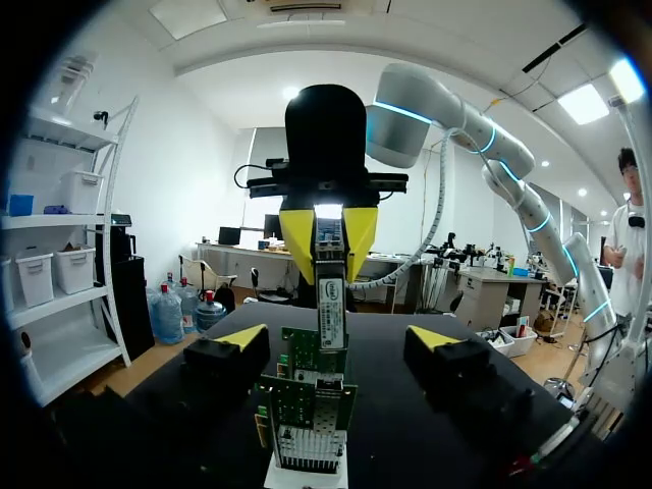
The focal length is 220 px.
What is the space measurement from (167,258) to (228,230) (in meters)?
0.890

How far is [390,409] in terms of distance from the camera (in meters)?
0.241

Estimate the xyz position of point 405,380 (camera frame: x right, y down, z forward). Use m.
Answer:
(0.122, 0.230, 0.311)

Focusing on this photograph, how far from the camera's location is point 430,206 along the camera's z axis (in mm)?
2869

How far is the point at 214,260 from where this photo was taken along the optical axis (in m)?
2.781

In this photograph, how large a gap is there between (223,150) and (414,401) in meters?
3.406

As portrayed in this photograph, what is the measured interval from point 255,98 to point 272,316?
2.603 meters

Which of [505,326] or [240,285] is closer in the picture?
[505,326]

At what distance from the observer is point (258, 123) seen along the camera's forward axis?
8.955 feet

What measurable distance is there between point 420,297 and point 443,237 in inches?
39.04

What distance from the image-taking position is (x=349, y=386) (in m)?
0.113

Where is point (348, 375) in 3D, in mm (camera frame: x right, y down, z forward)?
(22, 220, 327)

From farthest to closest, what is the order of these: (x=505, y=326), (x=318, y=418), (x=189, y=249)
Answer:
(x=189, y=249), (x=505, y=326), (x=318, y=418)

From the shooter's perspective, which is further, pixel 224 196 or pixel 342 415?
pixel 224 196

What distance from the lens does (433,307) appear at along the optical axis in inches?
90.44

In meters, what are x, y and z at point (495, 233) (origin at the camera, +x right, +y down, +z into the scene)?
(2.492, -0.240, 2.671)

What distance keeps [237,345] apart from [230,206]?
3.379m

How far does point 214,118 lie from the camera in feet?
7.091

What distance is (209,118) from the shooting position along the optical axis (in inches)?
81.00

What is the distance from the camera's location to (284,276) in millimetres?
2986

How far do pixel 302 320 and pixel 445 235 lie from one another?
2.861 m

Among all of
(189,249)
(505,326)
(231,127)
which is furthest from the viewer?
(231,127)

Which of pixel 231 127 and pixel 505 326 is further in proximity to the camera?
pixel 231 127
